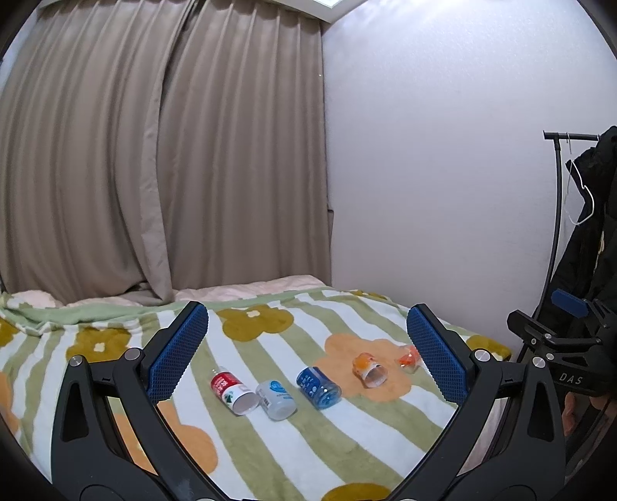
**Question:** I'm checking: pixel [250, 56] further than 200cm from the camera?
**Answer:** No.

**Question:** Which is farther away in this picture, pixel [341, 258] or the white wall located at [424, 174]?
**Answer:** pixel [341, 258]

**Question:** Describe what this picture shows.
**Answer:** A robot gripper with blue textured pads is held over a bed where several cans and small containers lie on a striped, flowered cover, with curtains behind and dark clothing hanging at the right.

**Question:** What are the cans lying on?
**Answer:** They are lying on a bed cover with green and white stripes and large flowers.

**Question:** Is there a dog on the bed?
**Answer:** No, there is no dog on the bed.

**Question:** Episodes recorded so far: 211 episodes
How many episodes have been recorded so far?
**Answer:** So far, 211 episodes have been recorded.

